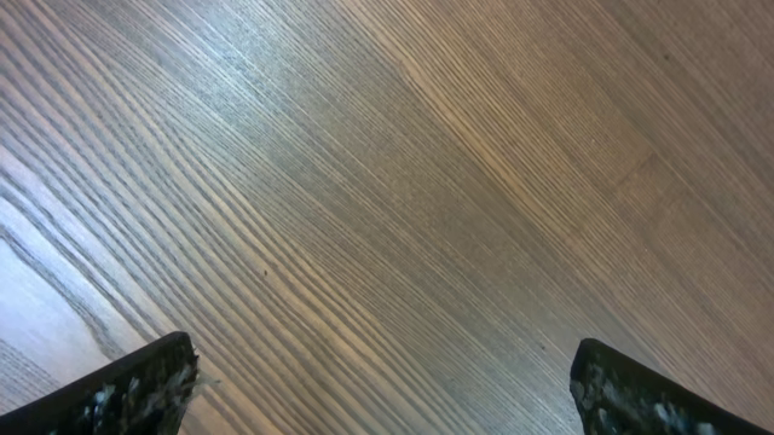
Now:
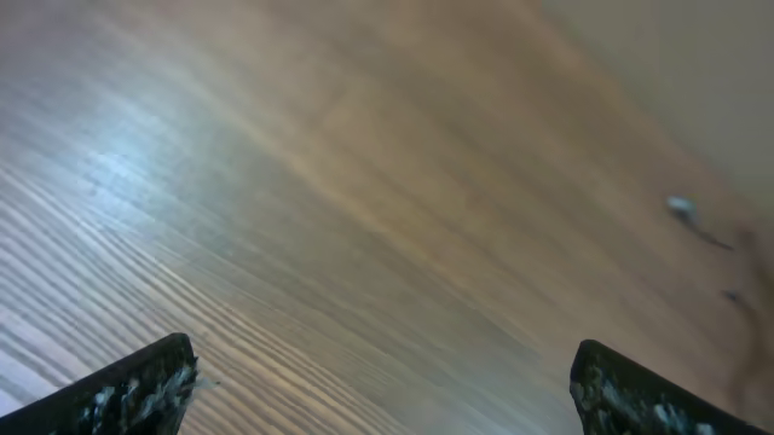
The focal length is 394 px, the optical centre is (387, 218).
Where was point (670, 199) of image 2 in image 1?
out of view
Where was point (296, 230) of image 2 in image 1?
[395, 161]
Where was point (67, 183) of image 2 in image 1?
[124, 54]
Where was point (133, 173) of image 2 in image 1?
[201, 52]
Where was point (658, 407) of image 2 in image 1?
on the gripper
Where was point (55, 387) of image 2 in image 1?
[102, 296]
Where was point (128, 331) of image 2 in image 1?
[180, 251]
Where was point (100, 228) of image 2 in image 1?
[158, 120]
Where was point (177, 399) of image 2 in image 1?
on the gripper
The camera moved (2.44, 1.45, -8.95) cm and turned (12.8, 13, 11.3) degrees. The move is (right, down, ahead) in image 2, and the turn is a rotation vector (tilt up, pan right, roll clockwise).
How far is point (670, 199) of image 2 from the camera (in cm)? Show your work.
Same point in image 1: out of view, so can't triangulate
Depth by eye: about 52.1 cm
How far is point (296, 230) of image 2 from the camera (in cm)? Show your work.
Same point in image 1: (395, 161)
Lens distortion: small
Corrected for the turn = (395, 161) rotated by (-12.8, -13, -11.3) degrees = (302, 258)
Parallax in y = 258 - 230 = 28 px
Pixels from centre = 258 - 218 = 40 px
Depth = (focal length * move down - pixels from centre * move ahead) / parallax = (394 * 1.45 - 40 * (-8.95)) / 28 = (571.3 - (-358)) / 28 = 929.3 / 28 = 33.2 cm
